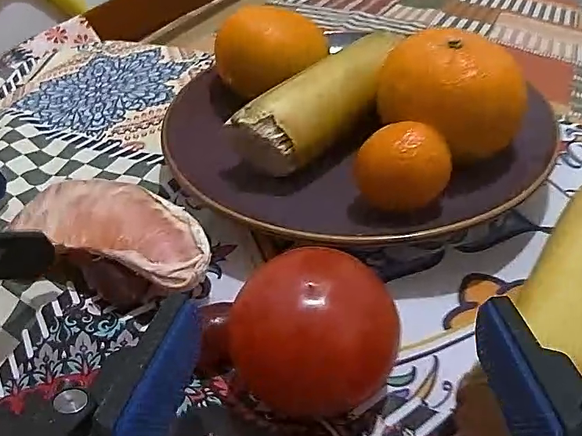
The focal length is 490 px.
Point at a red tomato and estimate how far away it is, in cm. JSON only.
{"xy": [312, 329], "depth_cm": 11.5}
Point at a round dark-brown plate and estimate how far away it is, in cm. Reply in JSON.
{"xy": [312, 205], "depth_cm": 19.7}
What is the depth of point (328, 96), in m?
0.210
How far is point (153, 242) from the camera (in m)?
0.162
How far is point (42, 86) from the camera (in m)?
0.326
